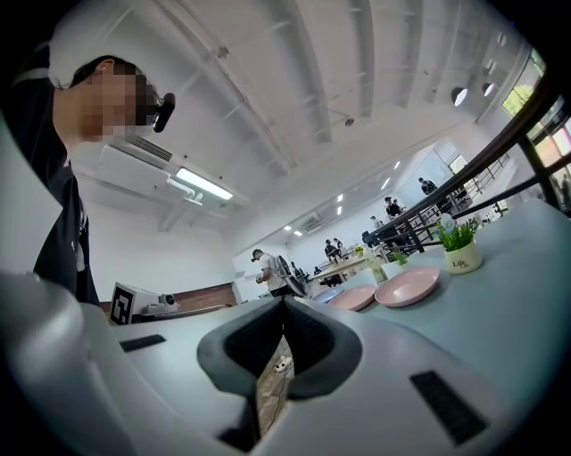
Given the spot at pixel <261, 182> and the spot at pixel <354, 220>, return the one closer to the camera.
The spot at pixel <261, 182>.
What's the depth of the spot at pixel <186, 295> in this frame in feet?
7.1 ft.
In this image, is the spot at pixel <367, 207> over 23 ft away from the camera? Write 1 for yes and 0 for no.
0
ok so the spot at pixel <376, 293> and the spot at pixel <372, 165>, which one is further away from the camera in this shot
The spot at pixel <372, 165>.
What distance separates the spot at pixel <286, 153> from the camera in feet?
9.1 ft.
